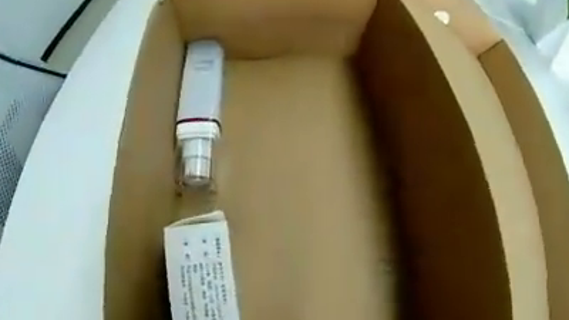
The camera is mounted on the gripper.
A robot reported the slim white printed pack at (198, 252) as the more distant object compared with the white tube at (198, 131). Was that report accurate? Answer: no
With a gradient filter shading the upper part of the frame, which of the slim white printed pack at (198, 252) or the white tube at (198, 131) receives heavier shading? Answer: the white tube
